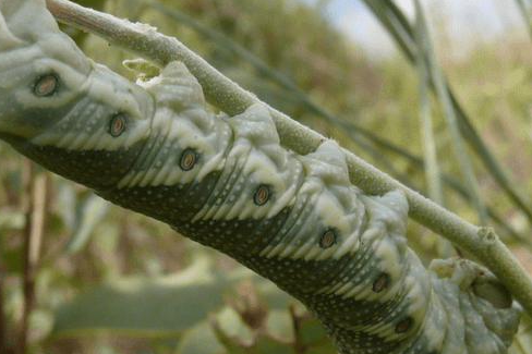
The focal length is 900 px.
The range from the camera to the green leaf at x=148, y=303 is 7 inches.
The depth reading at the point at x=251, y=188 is 4 inches.
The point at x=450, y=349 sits 5 inches from the camera.
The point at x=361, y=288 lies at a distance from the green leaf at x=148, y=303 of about 3 inches.
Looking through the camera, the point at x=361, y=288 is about 4 inches away.
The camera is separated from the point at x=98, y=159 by 4 inches.
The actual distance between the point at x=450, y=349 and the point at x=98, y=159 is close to 2 inches.
